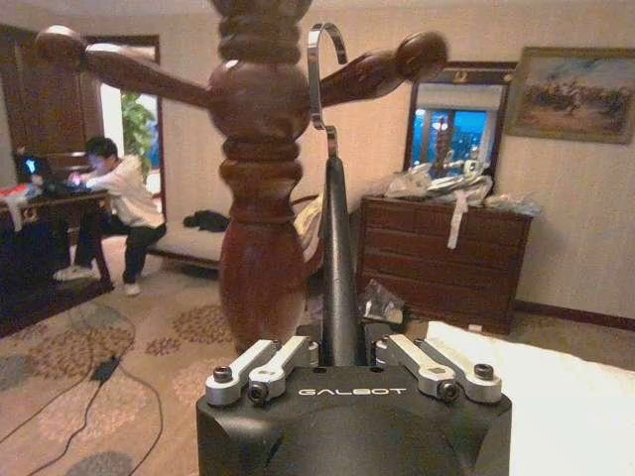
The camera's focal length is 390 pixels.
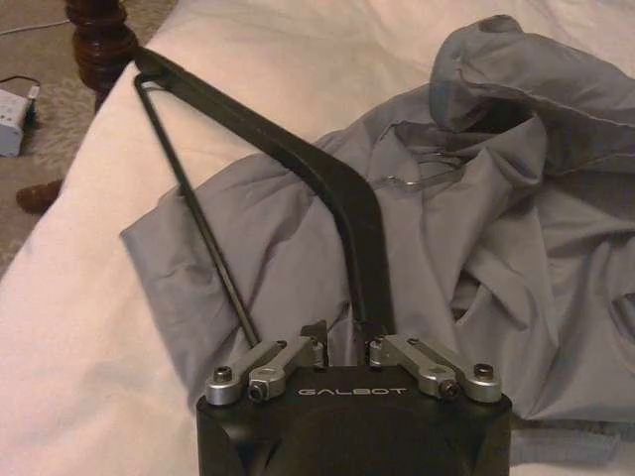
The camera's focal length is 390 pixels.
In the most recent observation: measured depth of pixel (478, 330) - 25 cm.
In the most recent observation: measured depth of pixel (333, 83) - 40 cm.
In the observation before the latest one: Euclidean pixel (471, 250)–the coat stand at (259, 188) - 272 cm.
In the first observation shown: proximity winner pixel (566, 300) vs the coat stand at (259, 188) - The coat stand at (259, 188).
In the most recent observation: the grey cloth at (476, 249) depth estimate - 28 cm.
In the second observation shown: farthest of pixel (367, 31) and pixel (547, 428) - Pixel (367, 31).
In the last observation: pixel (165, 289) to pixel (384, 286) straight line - 13 cm.
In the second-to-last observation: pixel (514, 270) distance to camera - 275 cm.
